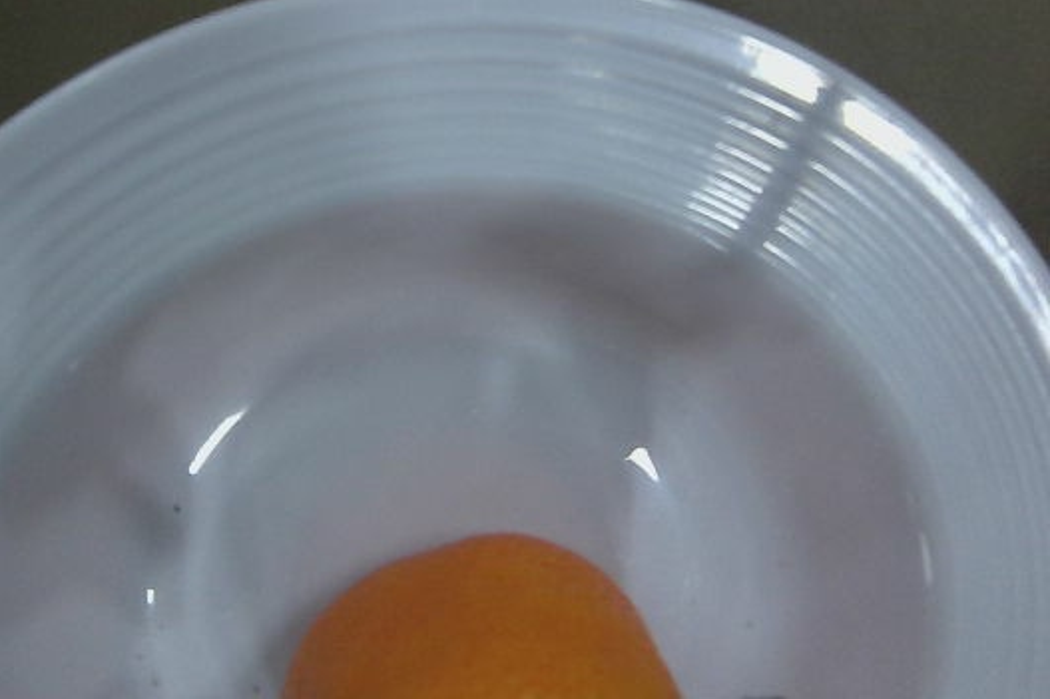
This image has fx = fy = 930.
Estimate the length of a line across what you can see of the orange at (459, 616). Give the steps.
Physical span ≈ 5.4 cm
Edge pixels: (319, 616), (640, 616)
Span in the image = 640 − 319 = 321 px
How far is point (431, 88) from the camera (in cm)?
12.8
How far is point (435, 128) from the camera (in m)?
0.131
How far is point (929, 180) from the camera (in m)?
0.134
